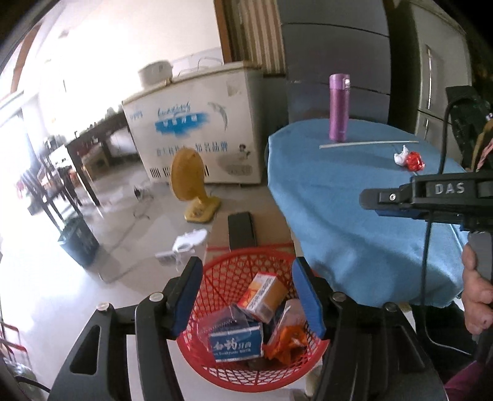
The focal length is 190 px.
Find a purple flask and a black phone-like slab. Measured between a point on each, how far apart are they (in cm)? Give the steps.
Purple flask: pixel (339, 106), depth ≈ 45.4 cm
Black phone-like slab: pixel (242, 228), depth ≈ 54.1 cm
Offset in the image plane ≈ 46.3 cm
Depth offset = 54.1 - 45.4 = 8.7 cm
Distance = √(offset in the image plane² + depth offset²) = √(46.3² + 8.7²) = 47.1 cm
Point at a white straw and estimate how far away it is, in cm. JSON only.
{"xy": [351, 144], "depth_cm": 51.4}
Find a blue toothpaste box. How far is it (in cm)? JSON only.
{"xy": [235, 342], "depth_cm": 25.0}
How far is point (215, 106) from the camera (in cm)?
104.3
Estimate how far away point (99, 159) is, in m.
2.412
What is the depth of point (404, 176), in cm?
36.3
